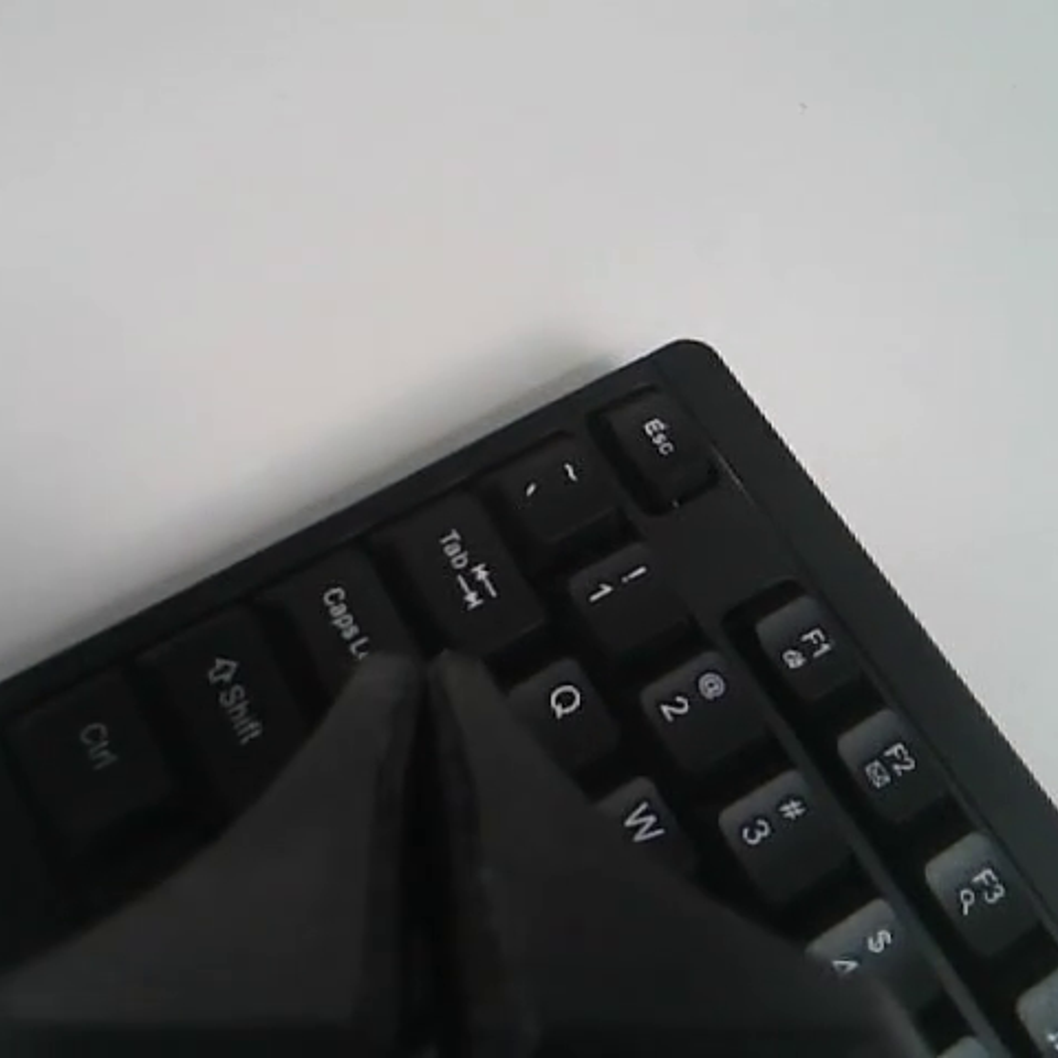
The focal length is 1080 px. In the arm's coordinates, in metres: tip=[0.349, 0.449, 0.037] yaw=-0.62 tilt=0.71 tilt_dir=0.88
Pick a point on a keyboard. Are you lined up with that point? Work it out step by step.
Keyboard: pixel (660, 589)
Going straight down, the gripper lands at: (389, 817)
Gap right in the image ~ 0.038 m
Gap up in the image ~ 0.032 m
Image right, in the arm's axes = (cos(yaw), sin(yaw)) = (cos(-0.62), sin(-0.62)) = (0.814, -0.581)
Image up, in the arm's axes = (-sin(yaw), cos(yaw)) = (0.581, 0.814)
Move = gap right * image right + gap up * image up = 0.038 * (0.814, -0.581) + 0.032 * (0.581, 0.814) = (0.050, 0.004) m
Goal = tip + move = (0.349, 0.449) + (0.050, 0.004) = (0.399, 0.453) m
Distance to move = sqrt(0.050**2 + 0.004**2) = 0.050 m
Lined up (within 0.02 m)? 0.050 >= 0.02, so no
